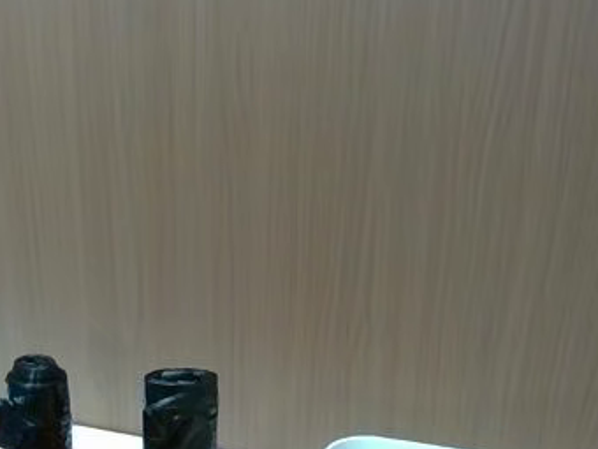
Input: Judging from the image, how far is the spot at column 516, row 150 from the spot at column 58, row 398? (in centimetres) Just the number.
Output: 36.4
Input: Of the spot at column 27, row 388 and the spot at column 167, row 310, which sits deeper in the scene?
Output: spot at column 167, row 310
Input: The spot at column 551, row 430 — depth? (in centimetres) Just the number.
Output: 56.4
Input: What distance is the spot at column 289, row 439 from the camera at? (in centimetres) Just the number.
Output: 62.0
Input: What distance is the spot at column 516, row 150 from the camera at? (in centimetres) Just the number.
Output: 52.4
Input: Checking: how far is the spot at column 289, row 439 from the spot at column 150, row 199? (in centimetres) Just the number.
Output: 24.9
